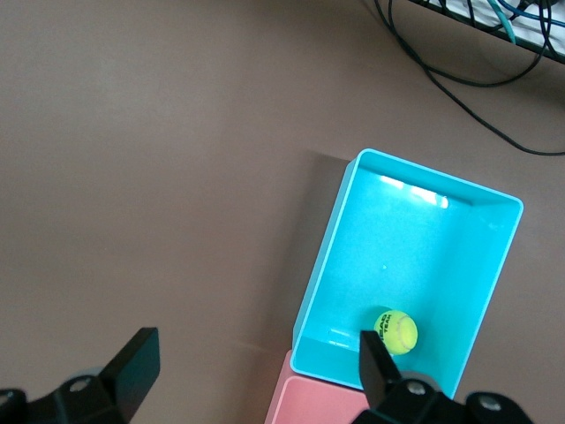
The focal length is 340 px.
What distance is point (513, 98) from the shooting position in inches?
21.67

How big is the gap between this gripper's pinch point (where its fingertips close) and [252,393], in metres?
0.48

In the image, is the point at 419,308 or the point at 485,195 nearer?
the point at 485,195

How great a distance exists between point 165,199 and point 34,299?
0.27 metres

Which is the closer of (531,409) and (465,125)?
(465,125)

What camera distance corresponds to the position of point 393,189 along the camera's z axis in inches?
21.54

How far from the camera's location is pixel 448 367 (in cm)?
46.1

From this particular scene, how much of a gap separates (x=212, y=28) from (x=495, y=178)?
51.4 centimetres

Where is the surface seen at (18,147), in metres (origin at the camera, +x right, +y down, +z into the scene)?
(-0.412, -0.101, 0.523)

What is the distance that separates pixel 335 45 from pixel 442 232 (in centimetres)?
34.5

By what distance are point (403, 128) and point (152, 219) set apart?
42.7 cm

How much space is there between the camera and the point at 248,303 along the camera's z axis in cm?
55.8

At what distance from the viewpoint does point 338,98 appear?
53.8cm

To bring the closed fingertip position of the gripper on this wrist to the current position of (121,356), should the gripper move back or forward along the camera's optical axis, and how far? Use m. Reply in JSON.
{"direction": "back", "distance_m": 0.040}

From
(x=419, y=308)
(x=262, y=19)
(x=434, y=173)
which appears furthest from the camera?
(x=419, y=308)

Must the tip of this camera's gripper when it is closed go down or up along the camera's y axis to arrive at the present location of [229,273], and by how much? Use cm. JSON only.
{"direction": "down", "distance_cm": 3.7}

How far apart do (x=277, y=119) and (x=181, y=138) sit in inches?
6.03

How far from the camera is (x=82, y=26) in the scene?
1.682ft

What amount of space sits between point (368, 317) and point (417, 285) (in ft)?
0.31

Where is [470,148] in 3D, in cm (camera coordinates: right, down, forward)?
(30.3, -10.6, 55.4)

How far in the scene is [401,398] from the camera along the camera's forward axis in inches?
3.94

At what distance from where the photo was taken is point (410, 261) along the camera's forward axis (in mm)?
558

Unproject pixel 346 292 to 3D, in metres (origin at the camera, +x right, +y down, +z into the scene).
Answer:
(0.101, 0.129, 0.557)

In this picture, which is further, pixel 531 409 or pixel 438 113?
pixel 531 409

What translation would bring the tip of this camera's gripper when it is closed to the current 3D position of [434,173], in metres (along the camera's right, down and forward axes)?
(0.196, -0.109, 0.257)

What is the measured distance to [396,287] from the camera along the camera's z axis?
56.0 cm

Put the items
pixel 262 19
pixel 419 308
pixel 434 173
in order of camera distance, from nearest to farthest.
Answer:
pixel 434 173 → pixel 262 19 → pixel 419 308
